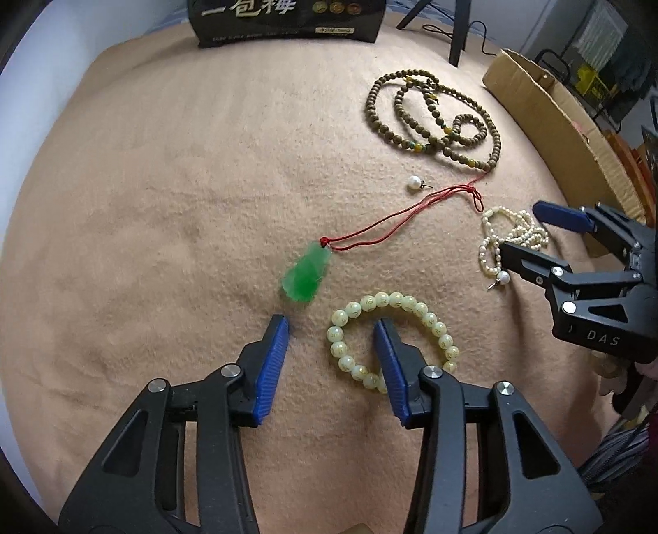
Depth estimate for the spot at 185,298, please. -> ~11 cm
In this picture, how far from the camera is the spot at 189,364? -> ~10 cm
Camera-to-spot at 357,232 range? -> ~13 cm
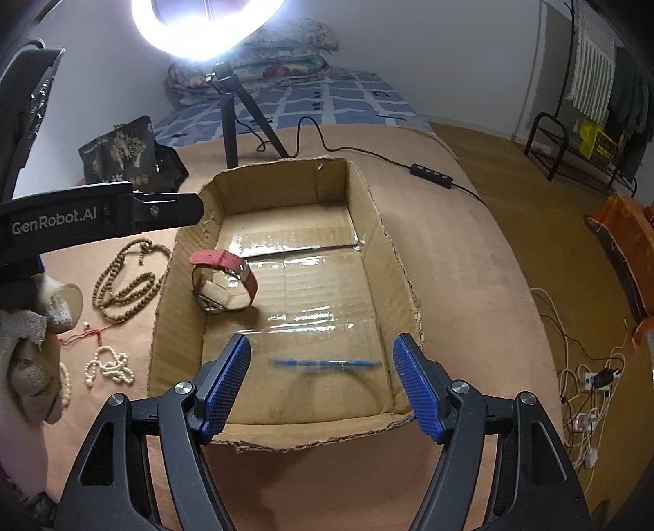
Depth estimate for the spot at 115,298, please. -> ~22 cm
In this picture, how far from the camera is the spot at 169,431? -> ~5 cm
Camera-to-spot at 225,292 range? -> ~21 cm
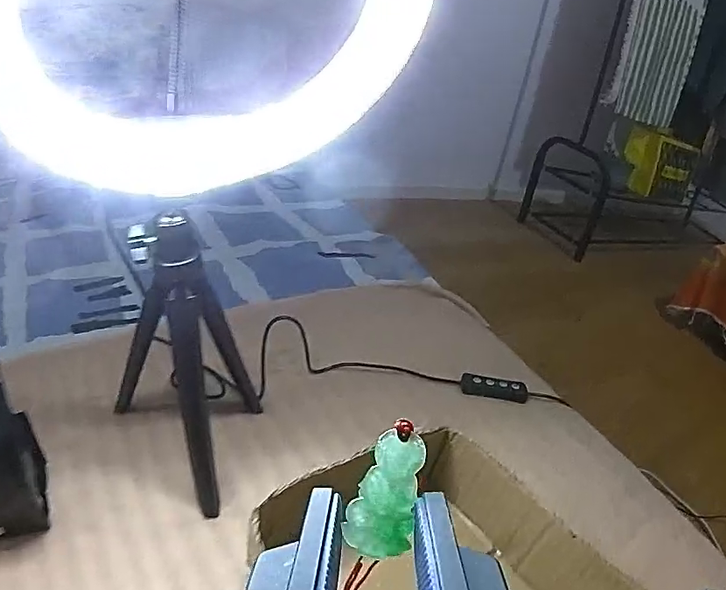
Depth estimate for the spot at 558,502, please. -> ~40 cm
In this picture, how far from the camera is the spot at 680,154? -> ~192 cm
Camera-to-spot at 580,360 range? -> ~124 cm
